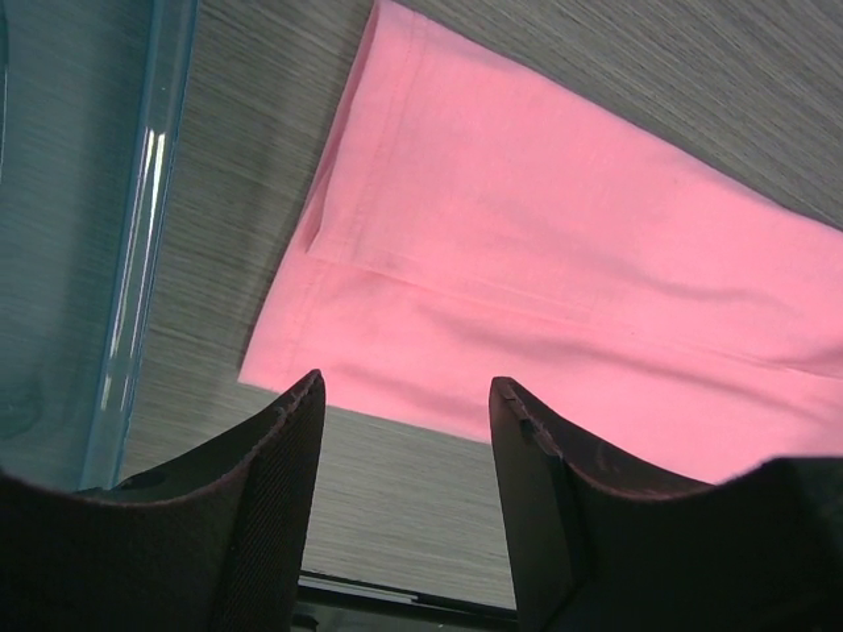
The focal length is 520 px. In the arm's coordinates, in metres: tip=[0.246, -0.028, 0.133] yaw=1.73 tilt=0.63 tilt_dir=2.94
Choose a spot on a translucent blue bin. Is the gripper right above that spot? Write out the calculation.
Translucent blue bin: at (95, 66)
Spot straight below the gripper: (352, 289)
Error right in the picture ≈ -0.101 m
Error up in the picture ≈ 0.099 m
Picture right, in the arm's axes = (cos(yaw), sin(yaw)) = (cos(1.73), sin(1.73)) = (-0.159, 0.987)
Picture up, in the arm's axes = (-sin(yaw), cos(yaw)) = (-0.987, -0.159)
Move = error right · picture right + error up · picture up = -0.101 · (-0.159, 0.987) + 0.099 · (-0.987, -0.159) = (-0.082, -0.115) m
Target = tip + move = (0.246, -0.028) + (-0.082, -0.115) = (0.164, -0.143) m
Length of the move = √((-0.082)² + (-0.115)²) = 0.141 m
Lined up (within 0.02 m)? 0.141 ≥ 0.02, so no
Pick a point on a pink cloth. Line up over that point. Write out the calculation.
Pink cloth: at (495, 229)
Spot straight below the gripper: (352, 289)
Error right in the picture ≈ 0.075 m
Error up in the picture ≈ 0.027 m
Picture right, in the arm's axes = (cos(yaw), sin(yaw)) = (cos(1.73), sin(1.73)) = (-0.159, 0.987)
Picture up, in the arm's axes = (-sin(yaw), cos(yaw)) = (-0.987, -0.159)
Move = error right · picture right + error up · picture up = 0.075 · (-0.159, 0.987) + 0.027 · (-0.987, -0.159) = (-0.039, 0.070) m
Target = tip + move = (0.246, -0.028) + (-0.039, 0.070) = (0.207, 0.042) m
Length of the move = √((-0.039)² + 0.070²) = 0.080 m
Lined up before moving (within 0.02 m)? 0.080 ≥ 0.02, so no
